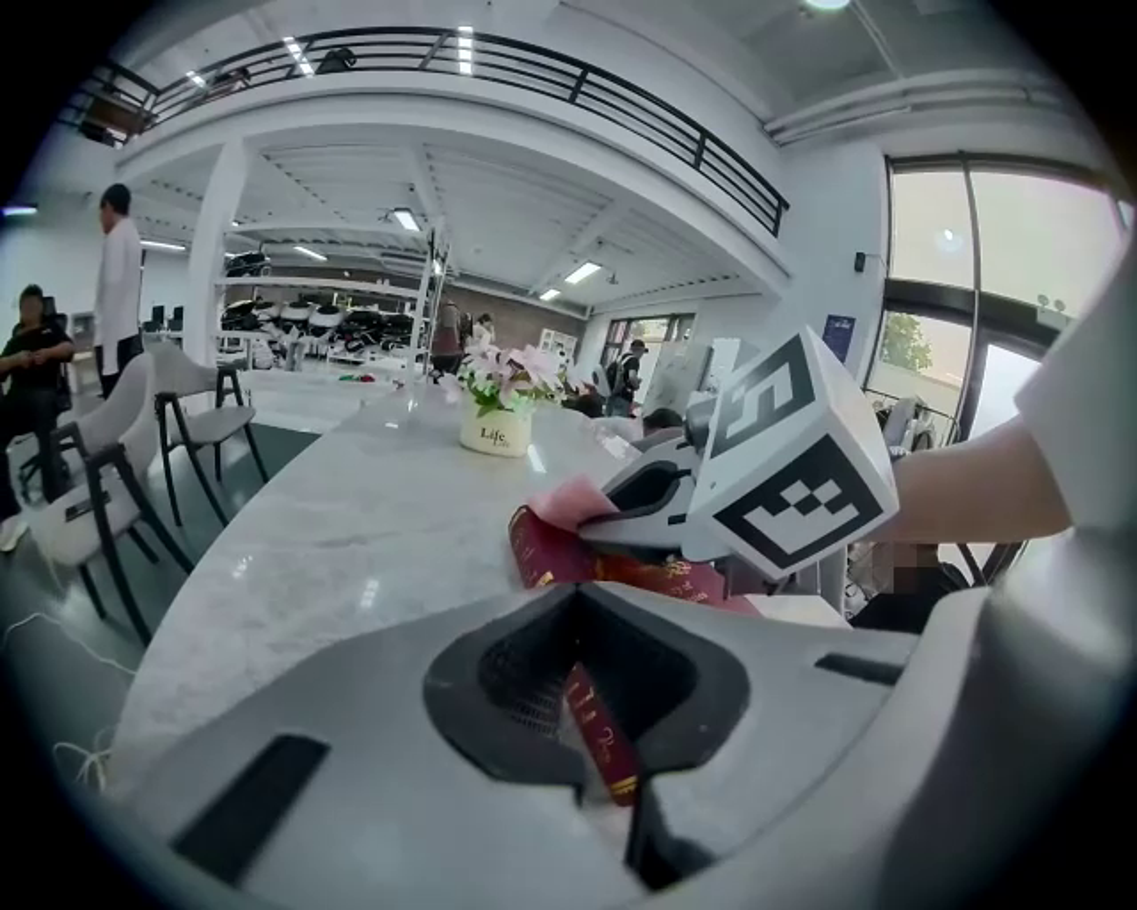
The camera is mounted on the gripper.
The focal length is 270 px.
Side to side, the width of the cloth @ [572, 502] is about 0.037m.
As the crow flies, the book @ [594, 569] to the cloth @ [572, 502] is 0.053m.
